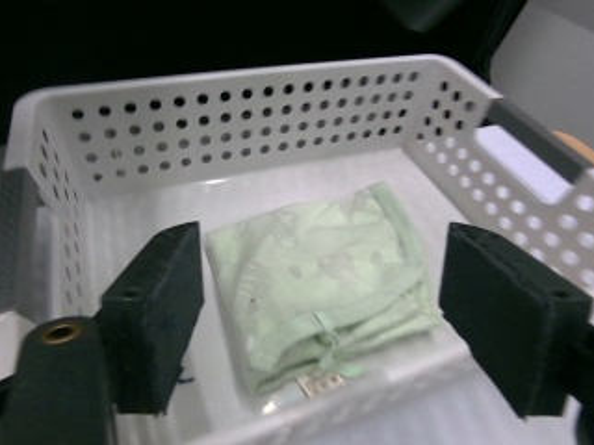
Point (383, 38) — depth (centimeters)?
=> Looks like 109.1 cm.
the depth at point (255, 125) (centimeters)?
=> Looks like 28.5 cm.
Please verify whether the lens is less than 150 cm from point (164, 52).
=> Yep
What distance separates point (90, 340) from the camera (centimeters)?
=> The camera is 6.2 cm from point (90, 340).
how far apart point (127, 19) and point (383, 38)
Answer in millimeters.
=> My estimate is 646 mm.
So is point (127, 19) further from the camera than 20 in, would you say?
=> Yep
